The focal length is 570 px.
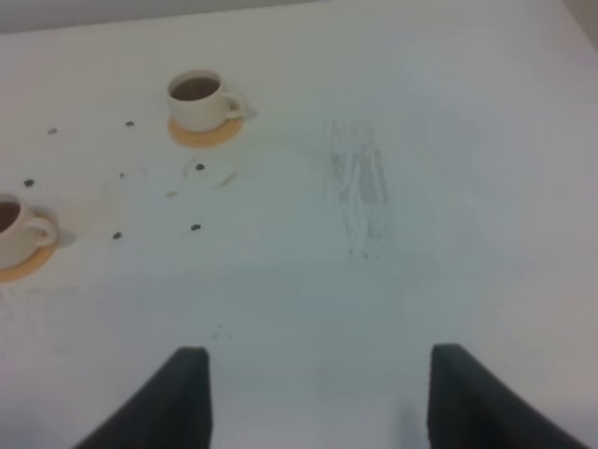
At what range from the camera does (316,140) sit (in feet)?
1.752

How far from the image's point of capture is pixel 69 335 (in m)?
0.418

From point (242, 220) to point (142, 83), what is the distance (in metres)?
0.236

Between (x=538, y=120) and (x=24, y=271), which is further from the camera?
(x=538, y=120)

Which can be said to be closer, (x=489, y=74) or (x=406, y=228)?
(x=406, y=228)

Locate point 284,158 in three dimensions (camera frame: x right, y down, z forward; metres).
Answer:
(-0.015, -0.062, 0.522)

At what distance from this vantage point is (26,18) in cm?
71.8

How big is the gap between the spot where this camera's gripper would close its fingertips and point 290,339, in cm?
28.4

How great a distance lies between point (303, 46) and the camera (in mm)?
637

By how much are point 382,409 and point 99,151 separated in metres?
0.361

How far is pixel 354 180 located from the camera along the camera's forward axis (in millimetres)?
497

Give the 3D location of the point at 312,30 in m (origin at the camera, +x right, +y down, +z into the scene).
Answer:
(0.013, -0.224, 0.656)

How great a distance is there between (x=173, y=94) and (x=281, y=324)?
254 mm

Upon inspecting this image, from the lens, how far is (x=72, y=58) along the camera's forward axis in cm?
65.7

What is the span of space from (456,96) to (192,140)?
0.259 meters

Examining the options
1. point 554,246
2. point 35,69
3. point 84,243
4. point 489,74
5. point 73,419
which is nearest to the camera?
point 73,419

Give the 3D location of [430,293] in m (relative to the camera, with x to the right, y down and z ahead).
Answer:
(0.094, 0.049, 0.415)

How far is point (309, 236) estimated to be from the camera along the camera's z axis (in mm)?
459

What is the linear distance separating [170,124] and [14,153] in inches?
6.00

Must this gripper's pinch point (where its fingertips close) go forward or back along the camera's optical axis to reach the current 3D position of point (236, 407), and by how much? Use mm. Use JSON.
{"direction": "forward", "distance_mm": 251}

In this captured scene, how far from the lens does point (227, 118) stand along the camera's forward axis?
1.797 ft

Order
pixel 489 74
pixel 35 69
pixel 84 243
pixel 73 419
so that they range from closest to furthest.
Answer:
pixel 73 419 < pixel 84 243 < pixel 489 74 < pixel 35 69

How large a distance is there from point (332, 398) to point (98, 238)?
0.785 ft

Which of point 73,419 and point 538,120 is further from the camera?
point 538,120

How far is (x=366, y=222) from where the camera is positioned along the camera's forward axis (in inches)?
18.27

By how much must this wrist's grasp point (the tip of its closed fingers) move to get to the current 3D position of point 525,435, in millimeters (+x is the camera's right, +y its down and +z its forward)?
(30, 0, -38)

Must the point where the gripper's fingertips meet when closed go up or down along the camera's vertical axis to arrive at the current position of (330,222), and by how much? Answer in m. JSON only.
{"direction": "up", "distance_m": 0.033}
